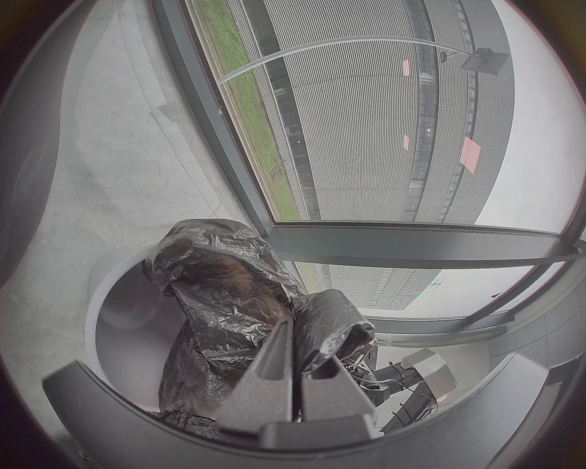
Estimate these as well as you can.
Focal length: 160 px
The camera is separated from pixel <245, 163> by 20.2 in.
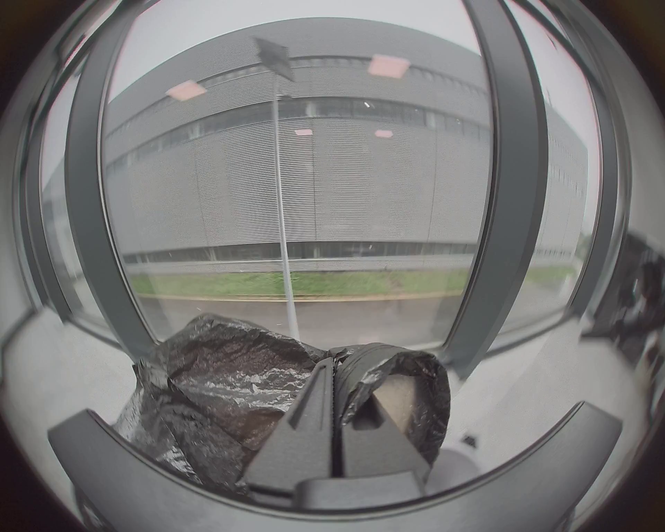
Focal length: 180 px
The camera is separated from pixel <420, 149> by 17.3 in.
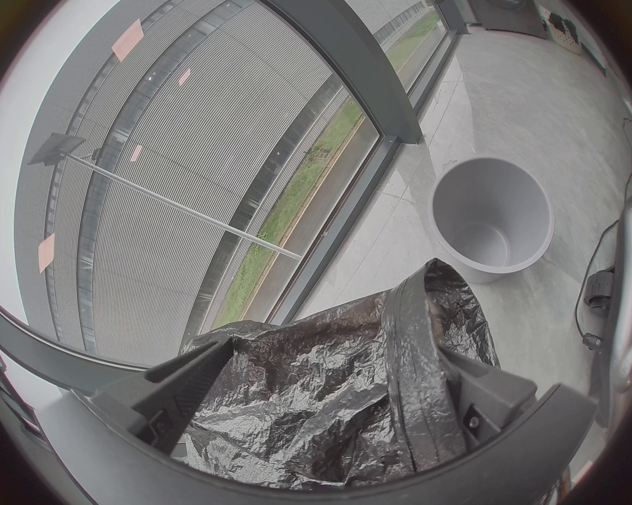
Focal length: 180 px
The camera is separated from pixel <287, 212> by 23.5 in.
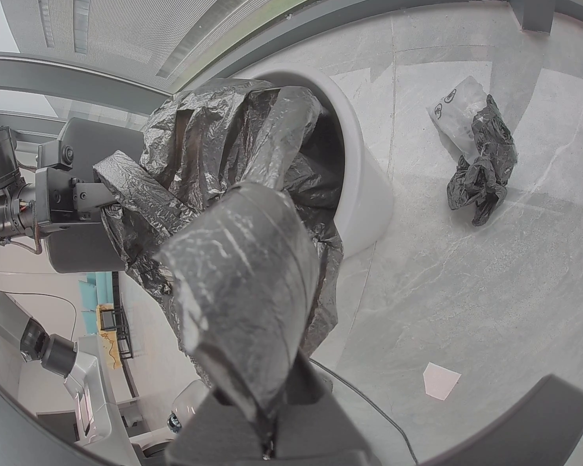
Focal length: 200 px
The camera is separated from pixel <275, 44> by 16.9 in.
